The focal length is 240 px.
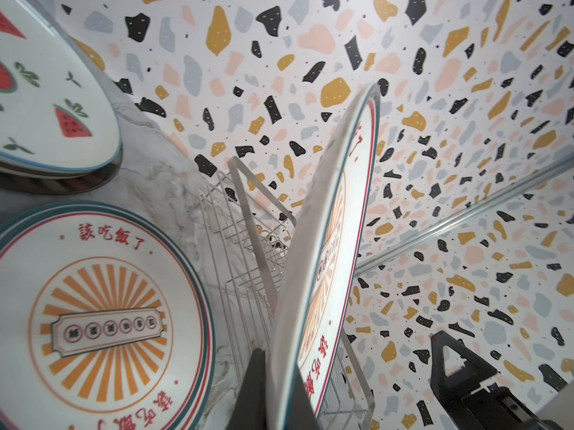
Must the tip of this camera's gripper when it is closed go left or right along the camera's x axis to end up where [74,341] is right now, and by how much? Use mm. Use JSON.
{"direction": "left", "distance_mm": 138}

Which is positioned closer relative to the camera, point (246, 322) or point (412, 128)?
point (246, 322)

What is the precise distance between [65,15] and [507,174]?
1.174 meters

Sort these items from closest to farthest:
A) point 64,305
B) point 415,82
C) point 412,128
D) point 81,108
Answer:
1. point 64,305
2. point 81,108
3. point 415,82
4. point 412,128

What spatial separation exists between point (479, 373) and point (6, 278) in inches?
16.32

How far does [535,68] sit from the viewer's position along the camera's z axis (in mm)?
632

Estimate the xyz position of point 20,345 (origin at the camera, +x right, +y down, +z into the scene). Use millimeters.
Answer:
(-154, 70, 125)

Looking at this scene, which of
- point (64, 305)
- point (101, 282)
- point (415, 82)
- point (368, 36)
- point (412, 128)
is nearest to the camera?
point (64, 305)

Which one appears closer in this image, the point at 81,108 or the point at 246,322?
the point at 81,108

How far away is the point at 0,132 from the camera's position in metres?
0.165

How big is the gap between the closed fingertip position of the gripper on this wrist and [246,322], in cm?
33.1

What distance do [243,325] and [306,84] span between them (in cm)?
45.5

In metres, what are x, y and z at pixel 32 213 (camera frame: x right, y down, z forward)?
(-0.176, -0.001, 0.153)

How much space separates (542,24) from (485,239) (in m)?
0.550

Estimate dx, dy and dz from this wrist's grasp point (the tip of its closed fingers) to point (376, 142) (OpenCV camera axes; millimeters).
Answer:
(68, -101, 80)

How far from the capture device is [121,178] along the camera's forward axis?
29.8cm

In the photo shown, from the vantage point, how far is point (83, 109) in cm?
25.5

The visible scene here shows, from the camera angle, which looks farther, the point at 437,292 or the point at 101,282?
the point at 437,292

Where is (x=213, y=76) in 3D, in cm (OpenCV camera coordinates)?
(-14.2, -24.4, 45.8)

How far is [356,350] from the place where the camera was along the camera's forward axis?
2.743ft

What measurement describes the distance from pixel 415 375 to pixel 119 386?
844 mm

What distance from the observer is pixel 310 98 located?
20.98 inches

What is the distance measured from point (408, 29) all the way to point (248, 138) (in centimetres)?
37.1

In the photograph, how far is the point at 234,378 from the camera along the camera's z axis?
1.007 ft

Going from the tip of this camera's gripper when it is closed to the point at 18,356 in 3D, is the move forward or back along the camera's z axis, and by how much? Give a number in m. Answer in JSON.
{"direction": "forward", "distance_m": 0.030}

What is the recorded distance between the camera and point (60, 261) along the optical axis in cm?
16.5

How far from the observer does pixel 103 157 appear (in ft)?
0.761
